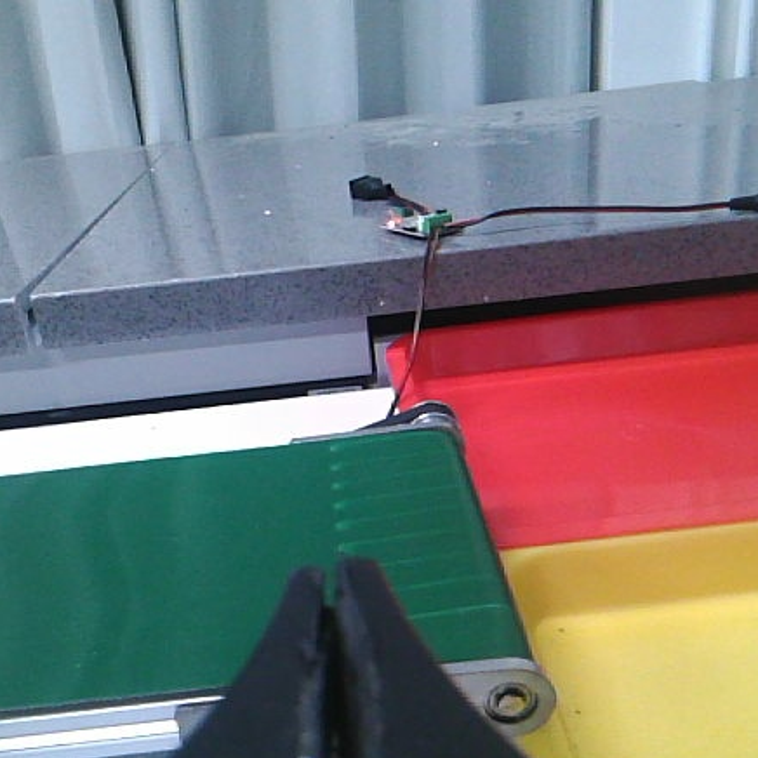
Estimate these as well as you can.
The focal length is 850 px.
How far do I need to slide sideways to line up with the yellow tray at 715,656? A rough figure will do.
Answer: 15cm to the right
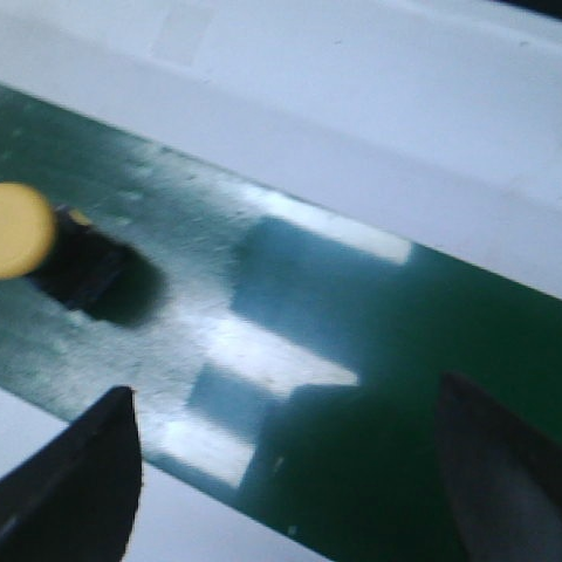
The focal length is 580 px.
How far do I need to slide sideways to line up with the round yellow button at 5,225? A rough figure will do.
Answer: 11cm to the left
